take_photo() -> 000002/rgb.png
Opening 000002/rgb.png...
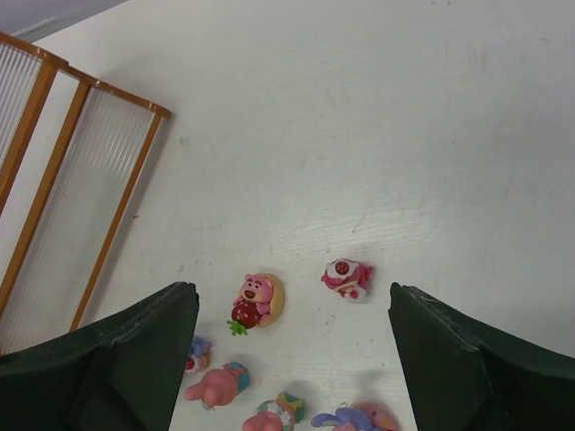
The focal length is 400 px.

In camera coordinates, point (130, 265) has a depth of 57.2 centimeters.
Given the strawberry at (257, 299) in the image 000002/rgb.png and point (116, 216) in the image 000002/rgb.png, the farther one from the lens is point (116, 216) in the image 000002/rgb.png.
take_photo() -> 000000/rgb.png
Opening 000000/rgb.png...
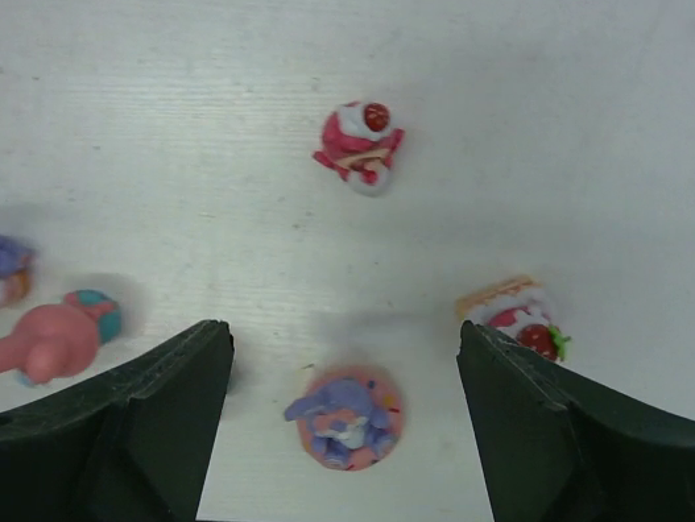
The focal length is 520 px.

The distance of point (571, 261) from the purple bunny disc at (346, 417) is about 16.0 centimeters.
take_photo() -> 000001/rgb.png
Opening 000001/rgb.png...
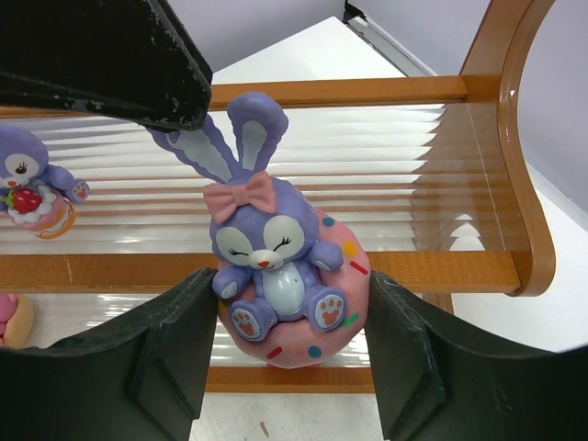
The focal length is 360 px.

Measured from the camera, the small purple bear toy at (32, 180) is 18.7 centimeters away.
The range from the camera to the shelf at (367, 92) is 23.7 centimeters.
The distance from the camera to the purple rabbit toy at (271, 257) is 11.9 centimeters.
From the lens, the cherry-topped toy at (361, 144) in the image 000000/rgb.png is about 24.2 centimeters away.
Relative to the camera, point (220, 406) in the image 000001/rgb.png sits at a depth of 29.6 centimeters.
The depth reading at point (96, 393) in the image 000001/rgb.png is 6.0 centimeters.
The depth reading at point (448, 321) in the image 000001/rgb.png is 9.3 centimeters.
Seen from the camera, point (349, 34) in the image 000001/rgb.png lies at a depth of 50.9 centimeters.
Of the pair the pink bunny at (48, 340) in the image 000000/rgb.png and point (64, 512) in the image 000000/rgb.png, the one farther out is the pink bunny at (48, 340) in the image 000000/rgb.png.
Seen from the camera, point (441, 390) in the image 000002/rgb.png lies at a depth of 9.3 centimeters.
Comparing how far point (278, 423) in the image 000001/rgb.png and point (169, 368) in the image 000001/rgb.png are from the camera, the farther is point (278, 423) in the image 000001/rgb.png.
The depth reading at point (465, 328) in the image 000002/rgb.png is 9.1 centimeters.
